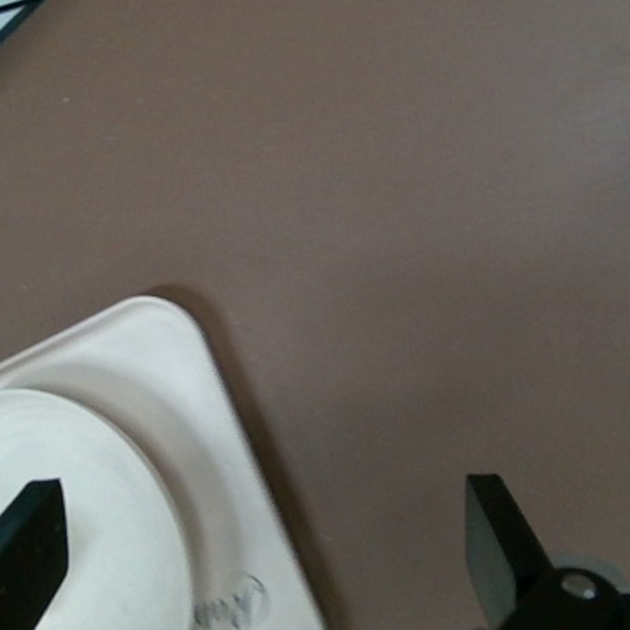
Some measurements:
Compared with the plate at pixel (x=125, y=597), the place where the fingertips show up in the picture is higher.
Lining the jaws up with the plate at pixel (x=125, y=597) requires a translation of 9 centimetres to the left and 16 centimetres down.
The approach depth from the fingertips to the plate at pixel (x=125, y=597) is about 20 centimetres.
